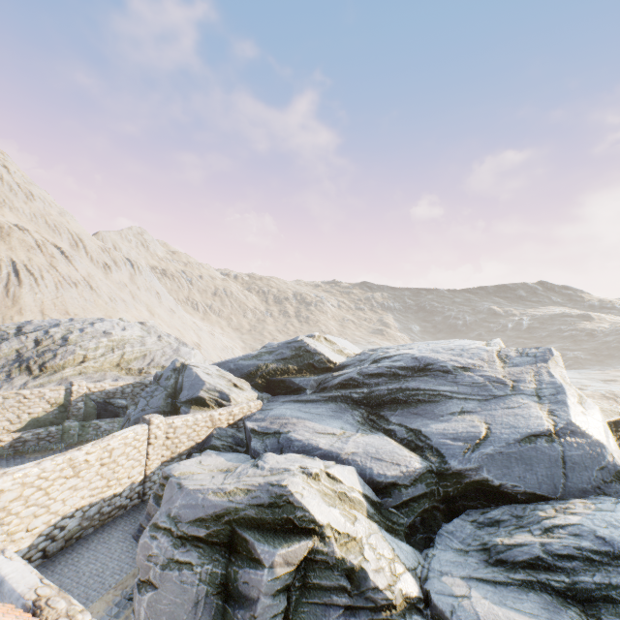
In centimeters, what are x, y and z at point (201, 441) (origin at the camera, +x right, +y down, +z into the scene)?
(-510, 619, 1462)

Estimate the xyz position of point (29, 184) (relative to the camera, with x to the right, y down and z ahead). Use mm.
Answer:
(-68926, -30832, 76188)

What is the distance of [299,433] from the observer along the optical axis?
1280 cm

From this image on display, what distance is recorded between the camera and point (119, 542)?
10.2 m

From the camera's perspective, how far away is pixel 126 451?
1164 centimetres

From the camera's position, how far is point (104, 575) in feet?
29.0

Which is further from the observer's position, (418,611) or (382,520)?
(382,520)

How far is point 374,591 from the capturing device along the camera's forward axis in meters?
7.01

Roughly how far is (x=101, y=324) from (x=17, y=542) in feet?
76.2

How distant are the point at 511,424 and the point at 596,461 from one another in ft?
7.53

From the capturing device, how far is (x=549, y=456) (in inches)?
384

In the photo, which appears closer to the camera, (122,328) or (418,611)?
(418,611)

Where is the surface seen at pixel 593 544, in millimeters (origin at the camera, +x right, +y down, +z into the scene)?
(6581, 5456, 7199)

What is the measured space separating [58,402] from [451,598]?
67.1 feet

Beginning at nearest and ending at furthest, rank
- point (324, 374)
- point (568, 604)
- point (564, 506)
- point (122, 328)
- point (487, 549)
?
point (568, 604), point (487, 549), point (564, 506), point (324, 374), point (122, 328)

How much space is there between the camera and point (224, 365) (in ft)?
69.3

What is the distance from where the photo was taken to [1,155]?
250ft

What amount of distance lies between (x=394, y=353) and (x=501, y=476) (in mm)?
9735

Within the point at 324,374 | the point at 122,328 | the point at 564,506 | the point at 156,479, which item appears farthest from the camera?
the point at 122,328

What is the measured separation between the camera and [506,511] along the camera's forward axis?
923 centimetres

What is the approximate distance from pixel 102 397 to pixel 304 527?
17128 millimetres

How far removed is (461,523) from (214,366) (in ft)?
51.4

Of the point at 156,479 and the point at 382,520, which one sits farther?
the point at 156,479
